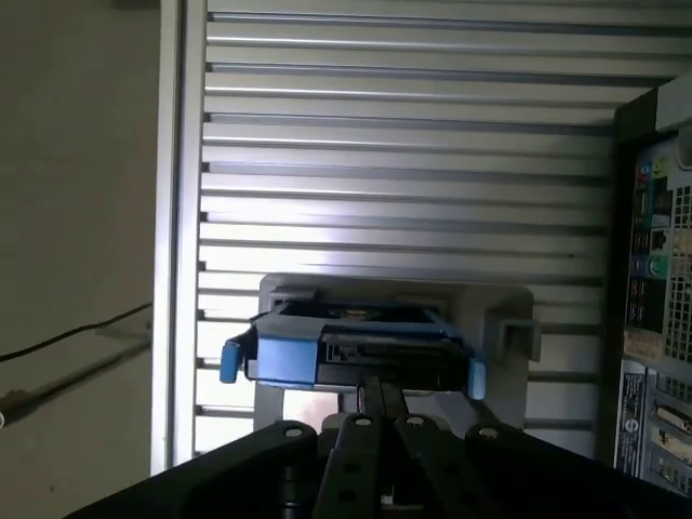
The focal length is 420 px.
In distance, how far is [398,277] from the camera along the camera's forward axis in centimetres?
34.0

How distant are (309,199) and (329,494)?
28.0 centimetres

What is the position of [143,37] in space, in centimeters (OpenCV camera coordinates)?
(-54.9, -60.2, 112.4)

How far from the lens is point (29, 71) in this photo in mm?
1136

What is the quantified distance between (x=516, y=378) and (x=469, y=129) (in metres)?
0.202

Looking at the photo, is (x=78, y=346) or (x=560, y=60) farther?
(x=78, y=346)

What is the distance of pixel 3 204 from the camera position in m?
1.141

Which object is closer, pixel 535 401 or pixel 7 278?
pixel 535 401

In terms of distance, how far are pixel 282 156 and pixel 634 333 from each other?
0.977 ft

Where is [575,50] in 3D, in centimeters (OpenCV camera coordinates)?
(18.0, -16.7, 33.1)

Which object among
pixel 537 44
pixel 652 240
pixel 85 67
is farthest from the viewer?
pixel 85 67

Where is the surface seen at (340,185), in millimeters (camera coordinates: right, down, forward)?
(-6, -61, 338)

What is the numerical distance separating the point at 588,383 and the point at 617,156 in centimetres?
18.0

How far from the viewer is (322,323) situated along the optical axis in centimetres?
21.2

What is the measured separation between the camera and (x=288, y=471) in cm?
9.5

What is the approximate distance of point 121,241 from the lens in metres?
1.135

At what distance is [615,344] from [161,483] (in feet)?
1.129

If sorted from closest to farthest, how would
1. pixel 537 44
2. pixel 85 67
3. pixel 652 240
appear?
pixel 652 240
pixel 537 44
pixel 85 67

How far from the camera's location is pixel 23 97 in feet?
3.728

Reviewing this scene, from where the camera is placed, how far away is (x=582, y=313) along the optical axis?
33.8 cm

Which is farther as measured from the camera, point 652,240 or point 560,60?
point 560,60

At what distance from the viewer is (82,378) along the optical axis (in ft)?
3.777

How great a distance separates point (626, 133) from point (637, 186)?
0.039 metres
